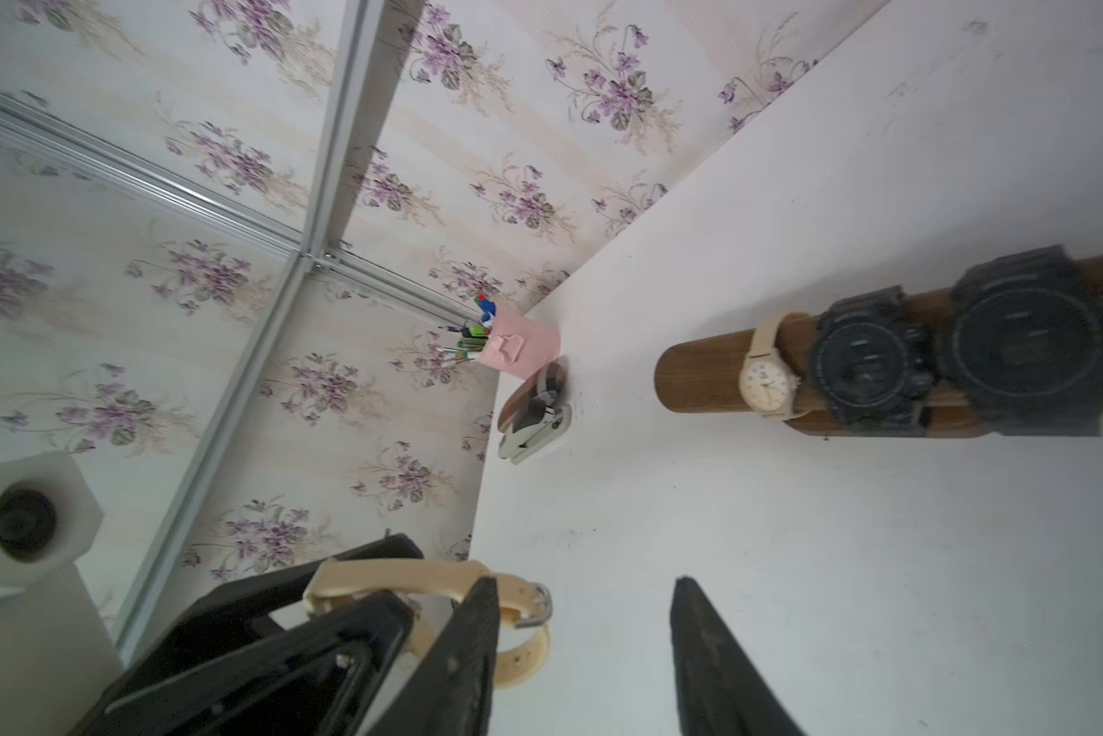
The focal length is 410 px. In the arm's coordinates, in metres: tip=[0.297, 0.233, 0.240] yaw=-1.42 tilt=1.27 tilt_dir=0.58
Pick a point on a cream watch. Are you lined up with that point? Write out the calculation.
Cream watch: pixel (768, 383)
Spot straight below the gripper: (952, 637)
Offset right in the image ≈ -0.014 m
Offset up in the image ≈ 0.115 m
Image right, in the arm's axes = (cos(yaw), sin(yaw)) = (cos(-1.42), sin(-1.42)) = (0.150, -0.989)
Image up, in the arm's axes = (-sin(yaw), cos(yaw)) = (0.989, 0.150)
Move = offset right * image right + offset up * image up = -0.014 * (0.150, -0.989) + 0.115 * (0.989, 0.150) = (0.112, 0.031) m
New position = tip + move = (0.297, 0.233) + (0.112, 0.031) = (0.409, 0.264) m
Distance to move = sqrt(0.112^2 + 0.031^2) = 0.116 m
Lined up (within 0.02 m)? 0.116 >= 0.02, so no
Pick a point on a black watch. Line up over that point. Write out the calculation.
Black watch: pixel (871, 372)
Spot straight below the gripper: (952, 637)
Offset right in the image ≈ 0.036 m, ignoring height (the point only appears left of the landing spot because of the viewpoint)
Offset up in the image ≈ 0.096 m
Image right, in the arm's axes = (cos(yaw), sin(yaw)) = (cos(-1.42), sin(-1.42)) = (0.150, -0.989)
Image up, in the arm's axes = (-sin(yaw), cos(yaw)) = (0.989, 0.150)
Move = offset right * image right + offset up * image up = 0.036 * (0.150, -0.989) + 0.096 * (0.989, 0.150) = (0.100, -0.021) m
New position = tip + move = (0.297, 0.233) + (0.100, -0.021) = (0.397, 0.212) m
Distance to move = sqrt(0.100^2 + (-0.021)^2) = 0.102 m
Lined up to begin with (within 0.02 m)? 0.102 >= 0.02, so no
